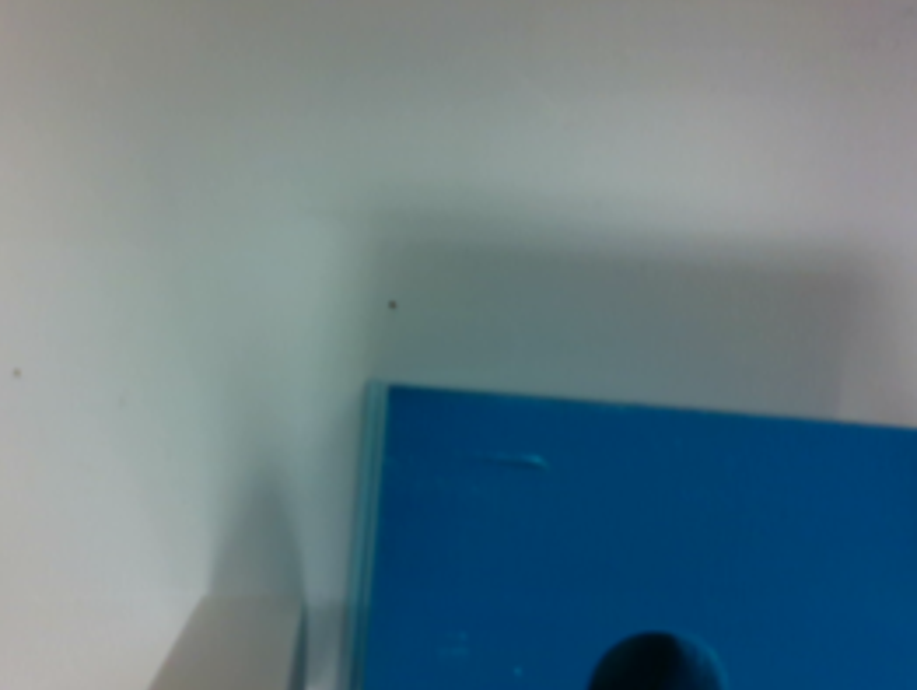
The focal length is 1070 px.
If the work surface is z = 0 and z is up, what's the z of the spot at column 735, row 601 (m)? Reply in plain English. Measured up from the work surface, the spot at column 735, row 601 is at 0.030 m.
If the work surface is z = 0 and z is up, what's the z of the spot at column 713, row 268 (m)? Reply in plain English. Relative to the work surface, the height of the spot at column 713, row 268 is 0.000 m.
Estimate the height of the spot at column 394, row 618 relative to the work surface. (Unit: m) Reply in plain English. Measured up from the work surface, the spot at column 394, row 618 is at 0.030 m.
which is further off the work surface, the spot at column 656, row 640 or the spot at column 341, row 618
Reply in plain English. The one that's higher is the spot at column 656, row 640.
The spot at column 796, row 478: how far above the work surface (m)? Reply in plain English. Relative to the work surface, the height of the spot at column 796, row 478 is 0.030 m.
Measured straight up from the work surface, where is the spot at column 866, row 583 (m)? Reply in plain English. Relative to the work surface, the height of the spot at column 866, row 583 is 0.030 m.
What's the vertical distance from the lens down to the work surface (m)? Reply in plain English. The lens's height over the work surface is 0.152 m.
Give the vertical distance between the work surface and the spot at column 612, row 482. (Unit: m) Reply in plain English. Relative to the work surface, the height of the spot at column 612, row 482 is 0.030 m.
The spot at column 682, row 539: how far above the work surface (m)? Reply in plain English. Relative to the work surface, the height of the spot at column 682, row 539 is 0.030 m.
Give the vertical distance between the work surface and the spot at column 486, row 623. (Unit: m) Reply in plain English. The spot at column 486, row 623 is 0.030 m above the work surface.
